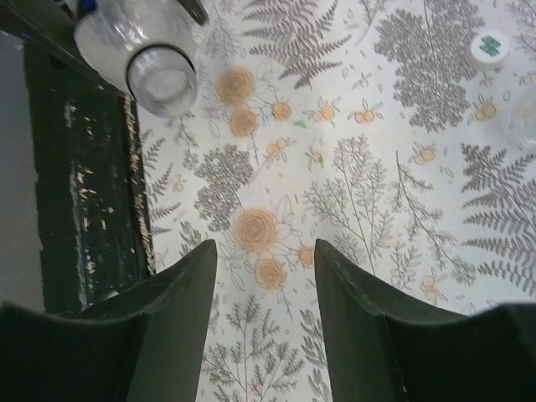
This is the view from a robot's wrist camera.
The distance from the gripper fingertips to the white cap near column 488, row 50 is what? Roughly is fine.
Around 26 cm
